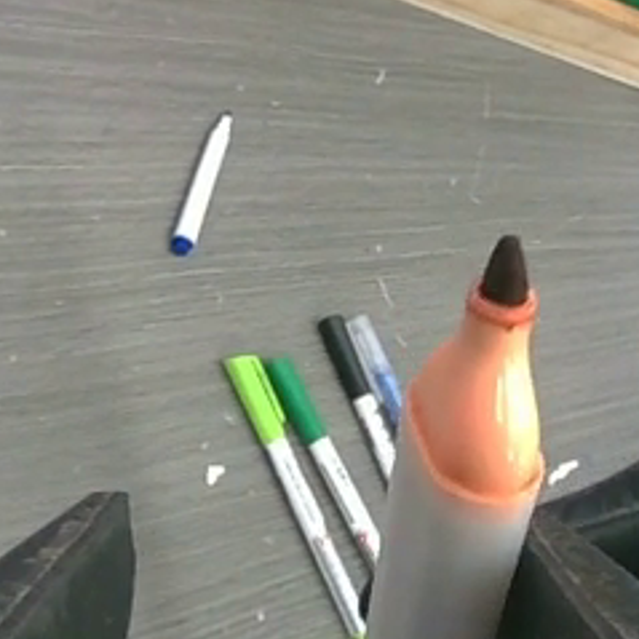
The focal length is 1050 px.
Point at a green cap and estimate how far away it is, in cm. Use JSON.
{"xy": [247, 370], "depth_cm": 46.2}
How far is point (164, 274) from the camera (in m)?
0.46
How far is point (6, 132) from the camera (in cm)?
43.0
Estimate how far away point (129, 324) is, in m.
0.44
